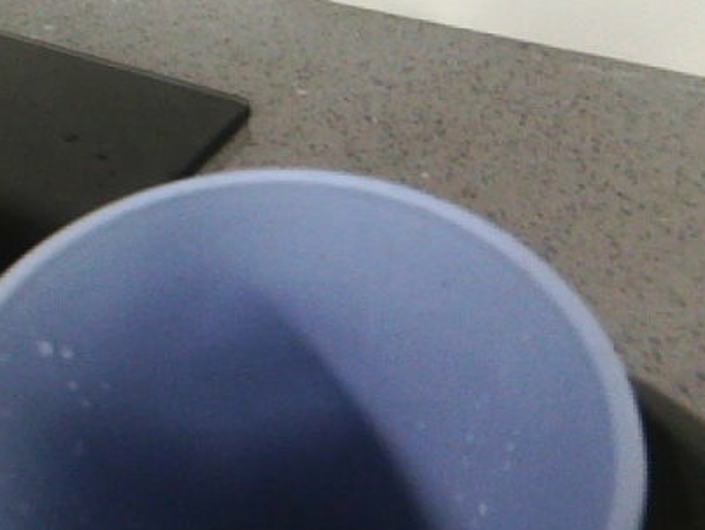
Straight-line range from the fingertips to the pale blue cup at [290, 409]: 2.7 cm.
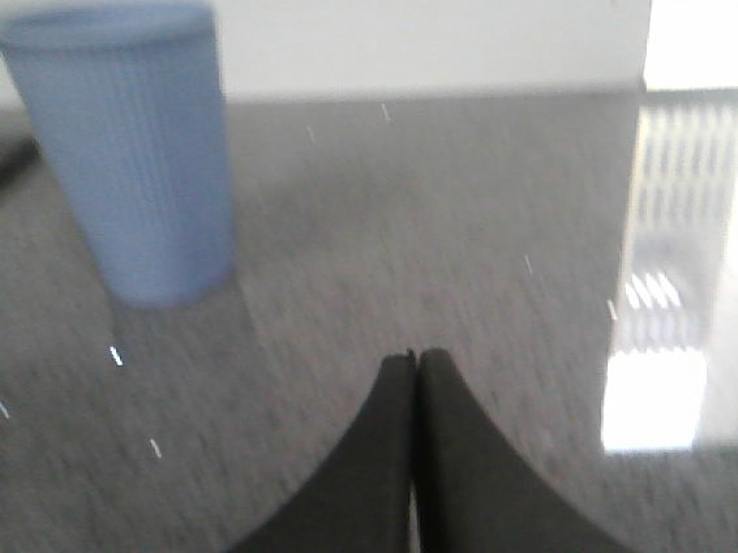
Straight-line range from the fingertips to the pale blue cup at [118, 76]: 17.6 cm.
